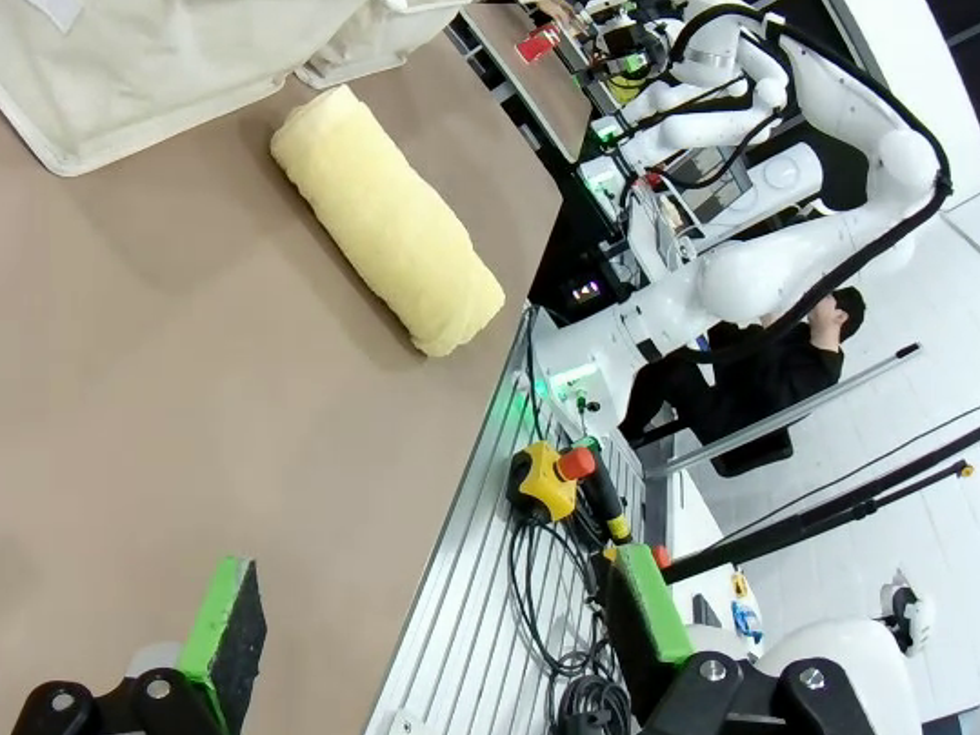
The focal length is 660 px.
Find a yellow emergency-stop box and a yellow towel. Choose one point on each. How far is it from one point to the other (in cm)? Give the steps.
Yellow emergency-stop box: at (546, 479), depth: about 80.4 cm
Yellow towel: at (386, 219), depth: about 45.6 cm
Offset across the image: about 29.1 cm
Depth offset = 80.4 - 45.6 = 34.8 cm
Total distance = sqrt(offset across the image^2 + depth offset^2) = sqrt(29.1^2 + 34.8^2) = 45.4 cm
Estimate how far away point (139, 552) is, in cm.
26.6
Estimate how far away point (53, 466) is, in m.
0.249
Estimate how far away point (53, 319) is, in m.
0.276
